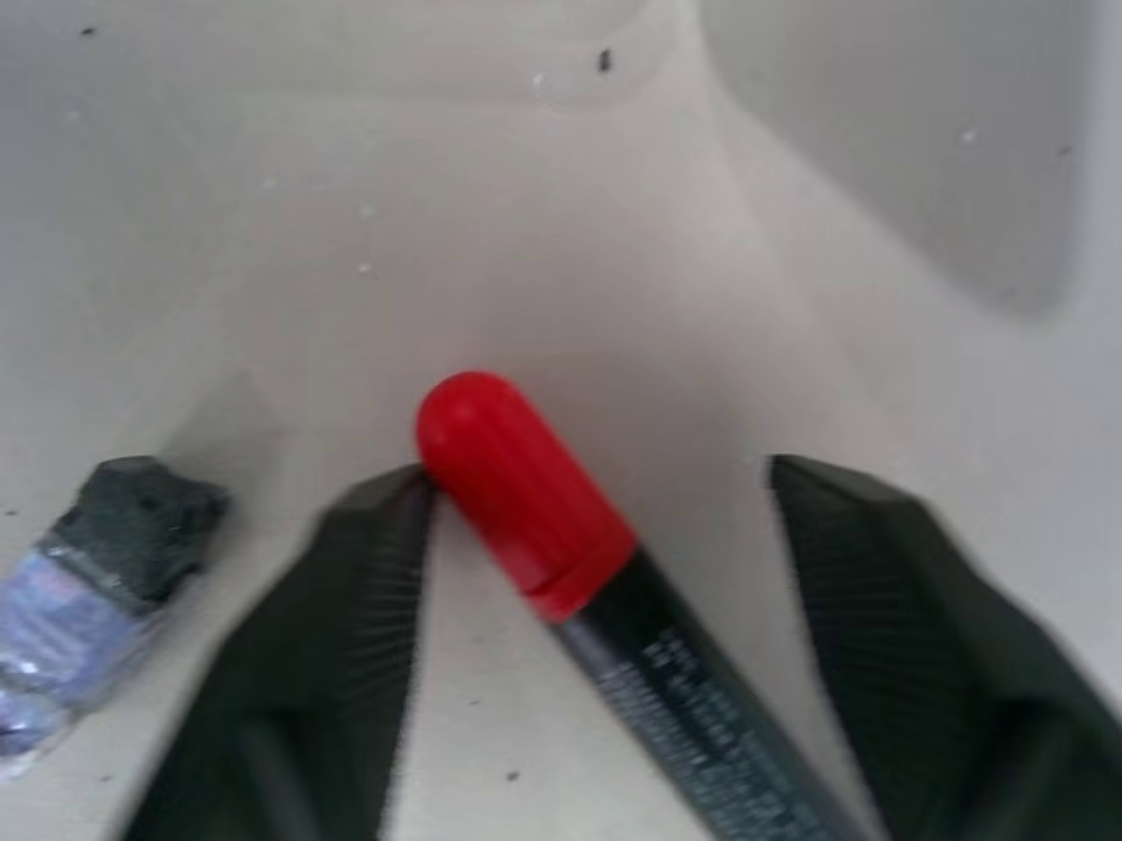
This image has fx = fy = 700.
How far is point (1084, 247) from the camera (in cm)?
12.0
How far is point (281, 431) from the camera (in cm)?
10.6
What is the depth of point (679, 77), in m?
0.11
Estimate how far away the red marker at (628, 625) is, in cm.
10.2
